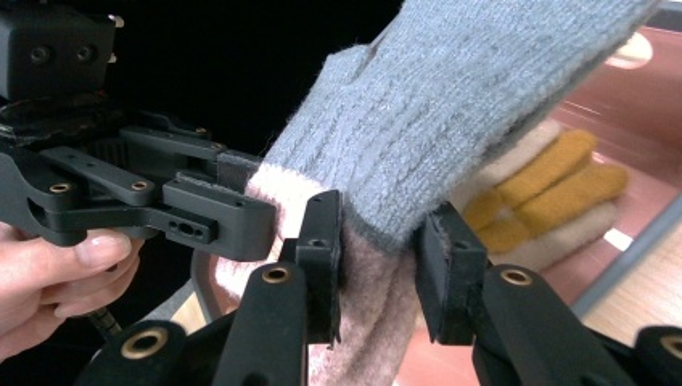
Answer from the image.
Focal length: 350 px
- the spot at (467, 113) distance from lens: 0.09 meters.
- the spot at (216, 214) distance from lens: 0.12 meters.
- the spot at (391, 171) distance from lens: 0.09 meters.
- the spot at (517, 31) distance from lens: 0.09 meters.
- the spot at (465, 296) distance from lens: 0.07 meters.
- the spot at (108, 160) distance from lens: 0.16 meters.
